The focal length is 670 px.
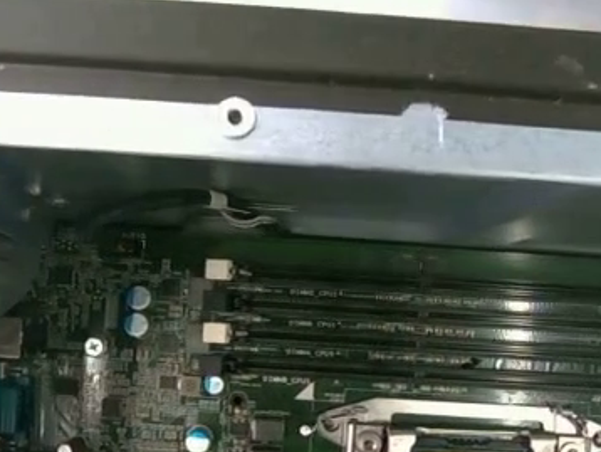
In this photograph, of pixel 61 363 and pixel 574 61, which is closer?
pixel 574 61

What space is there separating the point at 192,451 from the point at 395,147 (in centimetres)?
16.0

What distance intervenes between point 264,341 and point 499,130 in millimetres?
152

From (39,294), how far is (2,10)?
0.159 metres

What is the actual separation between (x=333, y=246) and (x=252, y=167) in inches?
5.76

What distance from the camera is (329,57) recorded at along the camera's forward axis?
82mm

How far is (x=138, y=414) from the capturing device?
0.219m

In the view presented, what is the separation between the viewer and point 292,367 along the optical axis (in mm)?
224

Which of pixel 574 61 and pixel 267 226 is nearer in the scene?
pixel 574 61

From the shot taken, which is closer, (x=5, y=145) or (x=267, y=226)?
(x=5, y=145)

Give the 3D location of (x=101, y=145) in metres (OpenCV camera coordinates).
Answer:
(-0.024, -0.010, 0.080)

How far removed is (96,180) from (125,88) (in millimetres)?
82

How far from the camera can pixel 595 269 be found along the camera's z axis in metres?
0.235

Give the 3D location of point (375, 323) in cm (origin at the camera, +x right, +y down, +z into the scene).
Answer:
(2.5, 3.3, 22.8)

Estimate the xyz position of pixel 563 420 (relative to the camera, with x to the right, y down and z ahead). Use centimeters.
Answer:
(9.0, 6.7, 22.8)

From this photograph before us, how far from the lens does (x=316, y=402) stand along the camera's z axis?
224 mm

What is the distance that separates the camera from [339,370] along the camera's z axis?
0.225 m

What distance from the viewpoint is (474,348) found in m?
0.229

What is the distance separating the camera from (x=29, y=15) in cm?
8.0

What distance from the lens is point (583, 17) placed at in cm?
27.5
